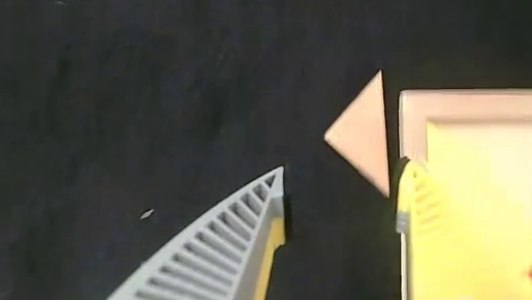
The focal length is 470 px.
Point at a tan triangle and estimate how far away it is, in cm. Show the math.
Location: (362, 131)
Endpoints: (324, 136), (385, 133)
Apparent size = sqrt((385 - 324)**2 + (136 - 133)**2) = 61 px
True size ~ 2.4 cm
Distance from the camera = focal length * true size / apparent size = 470 * 2.4 / 61 = 18.5 cm
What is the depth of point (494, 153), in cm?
18.6
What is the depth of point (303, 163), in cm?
18.5
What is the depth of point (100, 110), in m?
0.183
